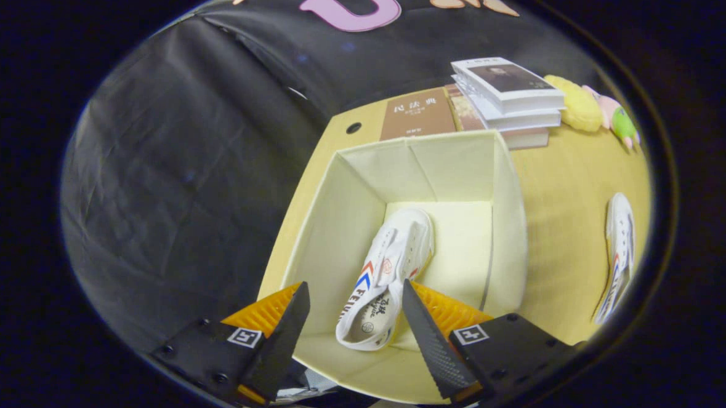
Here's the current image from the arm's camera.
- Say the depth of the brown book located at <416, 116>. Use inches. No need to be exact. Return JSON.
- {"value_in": 17}
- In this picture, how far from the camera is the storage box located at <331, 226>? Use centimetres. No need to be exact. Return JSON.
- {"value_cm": 25}
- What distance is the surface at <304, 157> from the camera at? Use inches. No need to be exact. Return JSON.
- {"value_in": 32}
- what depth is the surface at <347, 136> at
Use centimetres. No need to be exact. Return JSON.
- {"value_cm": 62}
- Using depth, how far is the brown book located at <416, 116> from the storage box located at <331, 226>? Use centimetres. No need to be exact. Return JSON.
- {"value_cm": 37}
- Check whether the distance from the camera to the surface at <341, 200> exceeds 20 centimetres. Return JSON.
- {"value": true}
